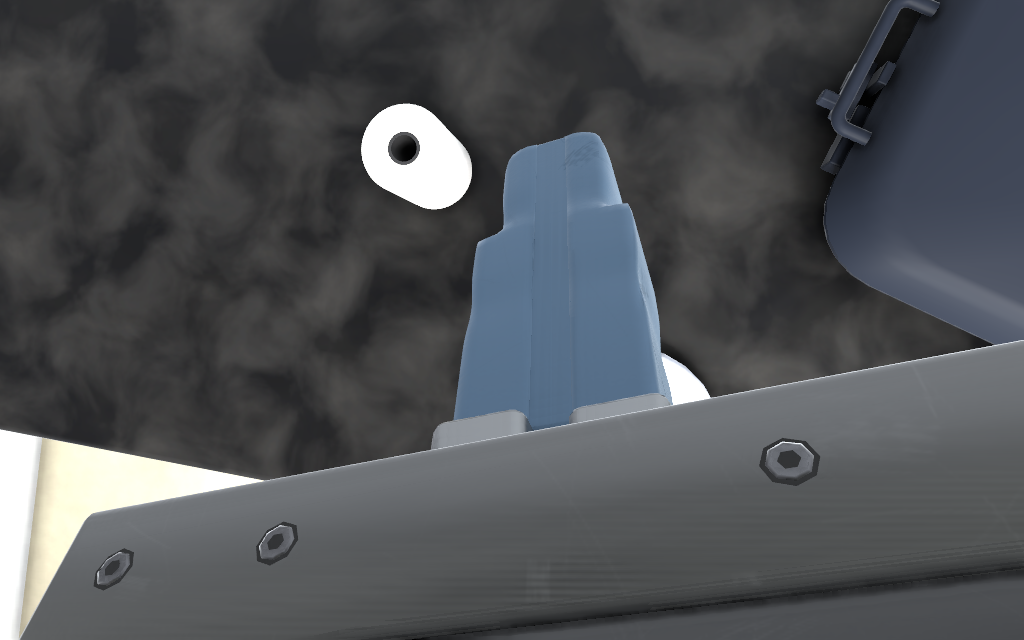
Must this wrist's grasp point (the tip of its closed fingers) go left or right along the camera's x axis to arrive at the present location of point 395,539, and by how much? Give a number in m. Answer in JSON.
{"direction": "left", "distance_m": 0.022}

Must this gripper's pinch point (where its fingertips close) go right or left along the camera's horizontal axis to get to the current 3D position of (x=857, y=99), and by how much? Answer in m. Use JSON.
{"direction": "right", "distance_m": 0.145}

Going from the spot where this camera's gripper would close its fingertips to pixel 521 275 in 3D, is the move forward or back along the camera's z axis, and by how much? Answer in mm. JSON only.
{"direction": "back", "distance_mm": 38}

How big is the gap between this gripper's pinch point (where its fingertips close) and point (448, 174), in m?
0.19

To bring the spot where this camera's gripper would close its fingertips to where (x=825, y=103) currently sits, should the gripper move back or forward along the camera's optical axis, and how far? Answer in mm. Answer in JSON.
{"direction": "forward", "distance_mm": 177}

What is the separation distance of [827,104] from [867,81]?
19 mm

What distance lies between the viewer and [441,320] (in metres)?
0.38

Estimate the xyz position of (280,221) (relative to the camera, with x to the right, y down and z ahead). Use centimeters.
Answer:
(-12.6, -5.4, 39.0)

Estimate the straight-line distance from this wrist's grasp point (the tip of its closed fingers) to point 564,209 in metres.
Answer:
0.03

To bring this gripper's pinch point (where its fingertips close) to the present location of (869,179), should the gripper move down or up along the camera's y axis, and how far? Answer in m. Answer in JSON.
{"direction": "up", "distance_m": 0.030}

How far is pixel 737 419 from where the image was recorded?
0.07 metres

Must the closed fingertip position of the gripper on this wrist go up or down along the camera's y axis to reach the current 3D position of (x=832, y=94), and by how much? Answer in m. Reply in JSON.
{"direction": "up", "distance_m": 0.073}

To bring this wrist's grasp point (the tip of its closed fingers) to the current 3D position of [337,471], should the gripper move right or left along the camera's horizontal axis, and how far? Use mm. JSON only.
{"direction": "left", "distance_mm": 30}

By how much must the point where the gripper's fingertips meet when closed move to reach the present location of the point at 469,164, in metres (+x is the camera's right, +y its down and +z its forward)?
(-0.033, -0.050, 0.216)

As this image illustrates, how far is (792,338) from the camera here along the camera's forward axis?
354 millimetres

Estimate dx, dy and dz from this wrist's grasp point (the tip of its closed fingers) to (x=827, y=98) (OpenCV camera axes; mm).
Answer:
(132, -71, 173)

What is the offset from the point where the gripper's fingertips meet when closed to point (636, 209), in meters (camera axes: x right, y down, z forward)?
(0.052, -0.027, 0.212)

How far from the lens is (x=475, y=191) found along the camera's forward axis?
1.228 feet
